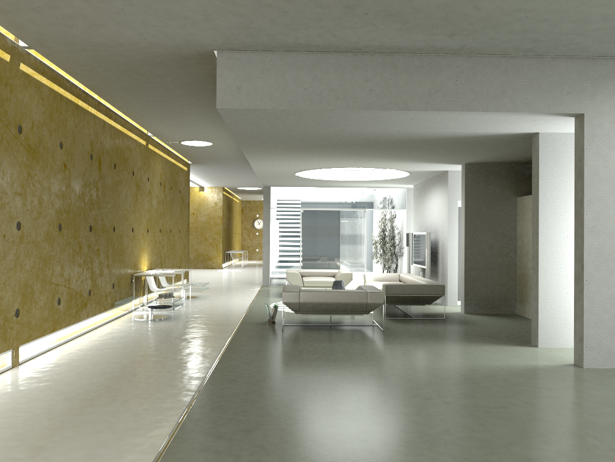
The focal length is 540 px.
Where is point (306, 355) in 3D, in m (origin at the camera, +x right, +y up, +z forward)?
(-0.01, -1.43, 6.26)

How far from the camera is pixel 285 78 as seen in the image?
569cm

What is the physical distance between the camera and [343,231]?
14701 millimetres

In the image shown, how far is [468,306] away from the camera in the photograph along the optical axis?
384 inches

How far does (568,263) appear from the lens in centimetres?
683

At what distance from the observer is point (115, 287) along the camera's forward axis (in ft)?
28.6

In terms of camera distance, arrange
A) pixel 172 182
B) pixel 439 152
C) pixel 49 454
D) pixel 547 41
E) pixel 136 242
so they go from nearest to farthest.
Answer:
1. pixel 49 454
2. pixel 547 41
3. pixel 439 152
4. pixel 136 242
5. pixel 172 182

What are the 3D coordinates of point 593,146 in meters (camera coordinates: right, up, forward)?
(3.05, 0.90, 5.77)

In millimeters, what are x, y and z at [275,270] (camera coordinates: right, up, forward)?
(-877, -1068, 14685)

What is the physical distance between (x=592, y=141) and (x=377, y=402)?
364 centimetres

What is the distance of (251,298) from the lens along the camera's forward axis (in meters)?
11.9

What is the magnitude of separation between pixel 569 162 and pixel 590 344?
7.69 feet

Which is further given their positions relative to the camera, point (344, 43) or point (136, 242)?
point (136, 242)

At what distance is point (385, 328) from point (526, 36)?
4.50 m

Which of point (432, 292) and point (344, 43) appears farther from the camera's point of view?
point (432, 292)

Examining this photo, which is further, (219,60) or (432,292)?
(432,292)

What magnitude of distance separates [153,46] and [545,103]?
13.6ft

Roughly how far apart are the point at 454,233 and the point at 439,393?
6444 millimetres

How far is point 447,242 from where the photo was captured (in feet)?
35.5

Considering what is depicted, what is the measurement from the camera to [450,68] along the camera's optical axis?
18.8 feet

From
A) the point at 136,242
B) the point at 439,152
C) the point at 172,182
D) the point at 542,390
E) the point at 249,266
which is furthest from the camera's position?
the point at 249,266

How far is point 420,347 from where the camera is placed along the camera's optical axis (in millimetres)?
6775

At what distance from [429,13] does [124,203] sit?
623 centimetres
